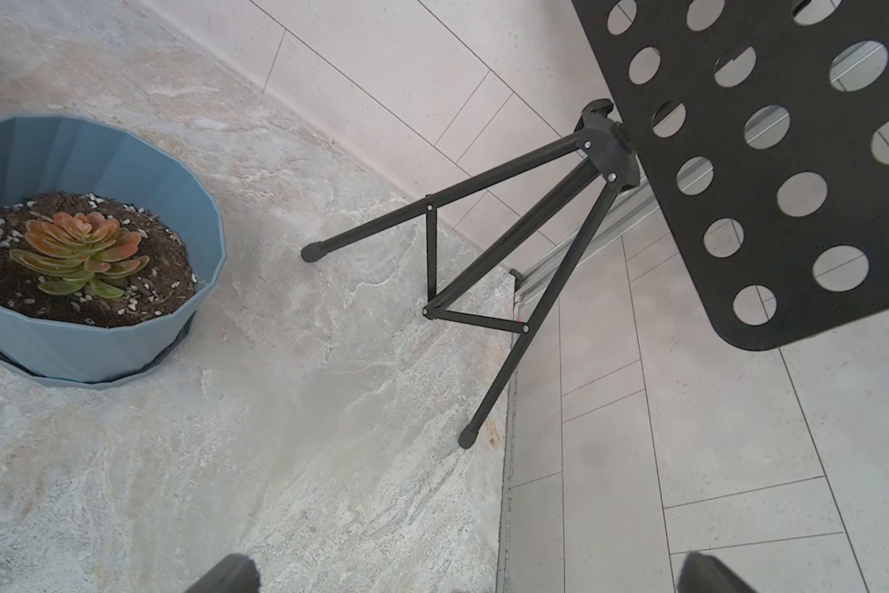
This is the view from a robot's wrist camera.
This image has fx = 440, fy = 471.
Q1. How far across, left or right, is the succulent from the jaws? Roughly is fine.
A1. Maybe 246 millimetres left.

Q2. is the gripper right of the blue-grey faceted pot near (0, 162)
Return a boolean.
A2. True

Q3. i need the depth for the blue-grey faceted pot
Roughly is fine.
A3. I'd say 265 millimetres.

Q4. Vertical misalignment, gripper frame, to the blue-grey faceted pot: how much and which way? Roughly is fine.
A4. Nudge it 51 millimetres up.

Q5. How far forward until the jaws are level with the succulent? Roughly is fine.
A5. I'd say 209 millimetres.

